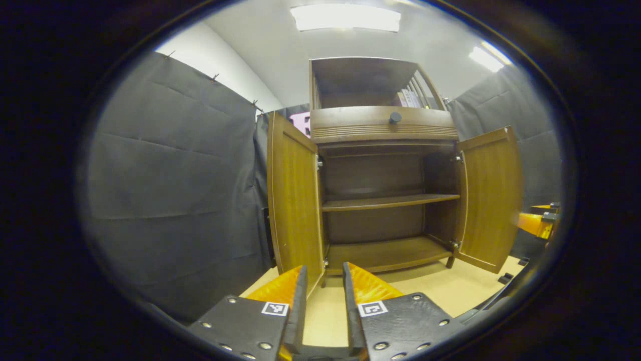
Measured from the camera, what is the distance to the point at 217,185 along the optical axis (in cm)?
92.6

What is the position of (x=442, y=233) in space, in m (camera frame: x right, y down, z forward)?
(0.606, 0.284, 0.582)

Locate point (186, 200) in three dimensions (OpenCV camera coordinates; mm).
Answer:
(-764, 115, 681)

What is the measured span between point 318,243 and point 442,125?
71.7cm

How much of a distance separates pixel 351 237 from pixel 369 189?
33.4 centimetres

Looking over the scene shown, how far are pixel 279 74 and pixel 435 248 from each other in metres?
3.32

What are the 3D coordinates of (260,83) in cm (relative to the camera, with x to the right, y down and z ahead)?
(-105.4, -201.0, 221.1)

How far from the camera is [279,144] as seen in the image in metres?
0.31

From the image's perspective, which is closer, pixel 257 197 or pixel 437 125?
pixel 437 125

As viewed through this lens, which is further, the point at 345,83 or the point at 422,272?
the point at 345,83

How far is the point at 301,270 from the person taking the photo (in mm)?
135

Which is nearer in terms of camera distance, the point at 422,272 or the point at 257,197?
the point at 422,272

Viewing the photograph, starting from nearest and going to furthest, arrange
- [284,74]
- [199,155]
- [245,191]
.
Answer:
[199,155] < [245,191] < [284,74]

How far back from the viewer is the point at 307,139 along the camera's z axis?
47.8 centimetres

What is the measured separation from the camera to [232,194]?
3.425 feet

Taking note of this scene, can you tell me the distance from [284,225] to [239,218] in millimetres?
919

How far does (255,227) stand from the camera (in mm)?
1160

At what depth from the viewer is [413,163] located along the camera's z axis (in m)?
0.83

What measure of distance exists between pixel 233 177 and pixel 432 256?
133.7cm

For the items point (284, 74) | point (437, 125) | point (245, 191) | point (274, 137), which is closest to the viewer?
point (274, 137)

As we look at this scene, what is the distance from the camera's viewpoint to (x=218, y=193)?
36.45 inches

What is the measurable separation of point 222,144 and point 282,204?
1032 mm

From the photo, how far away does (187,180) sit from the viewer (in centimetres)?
70.8
